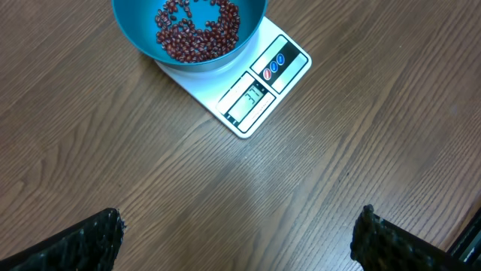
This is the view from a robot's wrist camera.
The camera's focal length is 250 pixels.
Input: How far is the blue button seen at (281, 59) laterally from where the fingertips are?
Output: Close to 5.6 centimeters to the right.
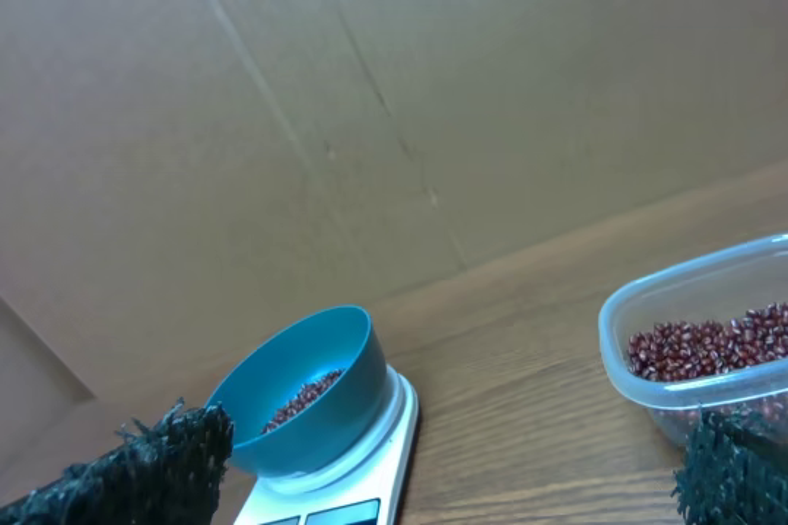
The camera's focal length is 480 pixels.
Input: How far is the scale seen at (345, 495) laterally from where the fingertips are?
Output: Close to 9.2 centimeters to the left.
